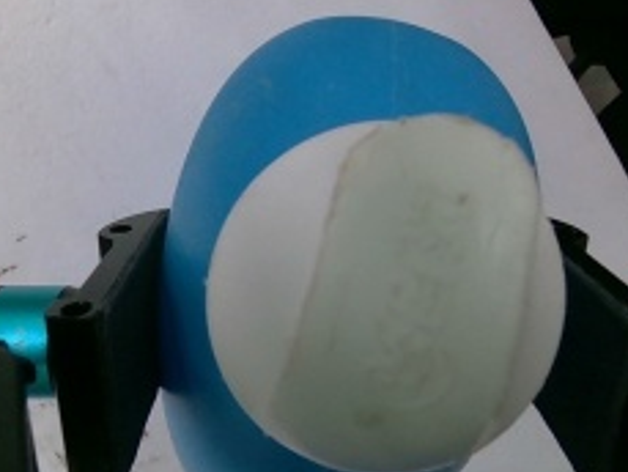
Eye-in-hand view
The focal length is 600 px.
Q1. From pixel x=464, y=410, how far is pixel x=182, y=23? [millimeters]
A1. Around 211 mm.

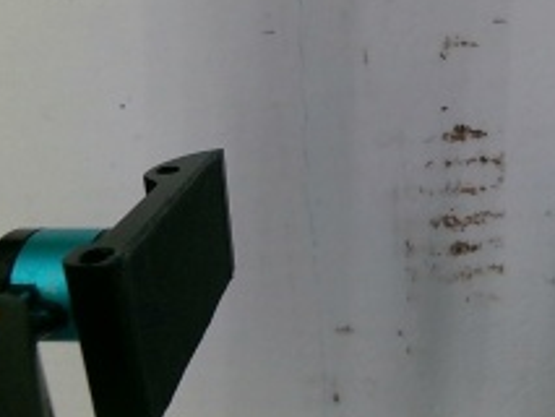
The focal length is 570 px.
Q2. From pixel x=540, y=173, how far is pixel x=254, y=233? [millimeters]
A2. Around 118 mm.

